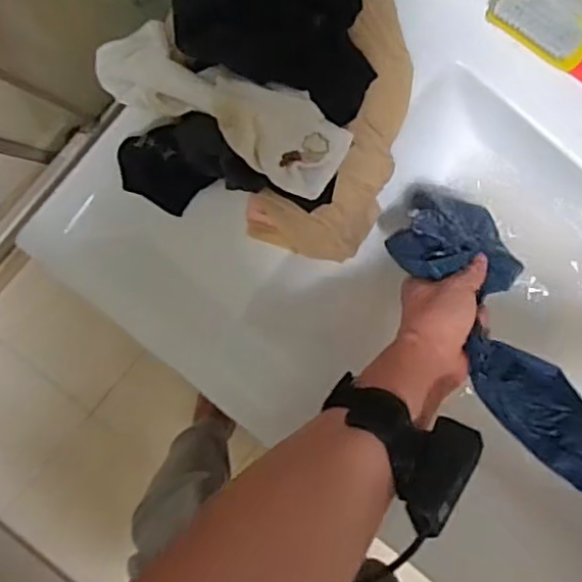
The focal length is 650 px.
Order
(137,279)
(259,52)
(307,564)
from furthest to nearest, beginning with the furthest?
(137,279)
(259,52)
(307,564)

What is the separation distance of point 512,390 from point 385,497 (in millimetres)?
158

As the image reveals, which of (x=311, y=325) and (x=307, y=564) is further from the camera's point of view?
(x=311, y=325)

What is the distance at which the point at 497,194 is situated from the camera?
2.108 ft

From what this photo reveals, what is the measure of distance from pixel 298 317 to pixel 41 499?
1064 millimetres

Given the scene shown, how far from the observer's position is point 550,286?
0.661 m

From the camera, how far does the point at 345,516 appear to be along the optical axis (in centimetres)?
38.3

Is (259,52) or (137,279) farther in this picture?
(137,279)

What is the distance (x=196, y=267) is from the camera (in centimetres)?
55.3

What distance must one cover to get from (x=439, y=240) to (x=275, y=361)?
175 millimetres

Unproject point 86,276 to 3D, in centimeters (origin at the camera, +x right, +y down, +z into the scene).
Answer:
(-16.3, -1.6, 54.7)

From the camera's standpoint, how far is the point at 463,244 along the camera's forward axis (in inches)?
21.78

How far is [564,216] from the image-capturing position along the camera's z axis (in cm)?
63.0

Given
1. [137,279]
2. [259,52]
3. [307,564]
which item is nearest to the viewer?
[307,564]

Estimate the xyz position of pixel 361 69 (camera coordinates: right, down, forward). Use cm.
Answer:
(6.0, -18.2, 50.7)

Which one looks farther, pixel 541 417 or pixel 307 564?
pixel 541 417

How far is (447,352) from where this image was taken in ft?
1.642

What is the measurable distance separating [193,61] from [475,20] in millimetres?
241

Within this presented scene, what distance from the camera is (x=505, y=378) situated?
0.518 metres

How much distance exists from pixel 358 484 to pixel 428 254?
0.704ft

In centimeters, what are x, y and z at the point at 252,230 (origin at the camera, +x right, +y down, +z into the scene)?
(-2.8, -5.3, 52.7)

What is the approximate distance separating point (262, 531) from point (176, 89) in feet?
1.011

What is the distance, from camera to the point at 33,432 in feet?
4.732
